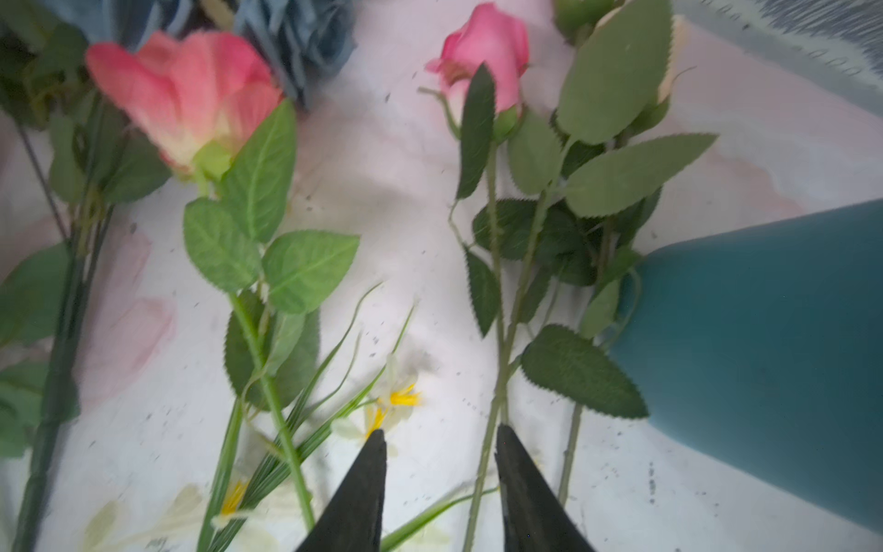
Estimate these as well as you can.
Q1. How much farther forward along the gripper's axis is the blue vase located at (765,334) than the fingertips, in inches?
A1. 0.5 inches

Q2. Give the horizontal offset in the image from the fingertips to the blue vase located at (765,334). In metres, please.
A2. 0.096 metres to the right

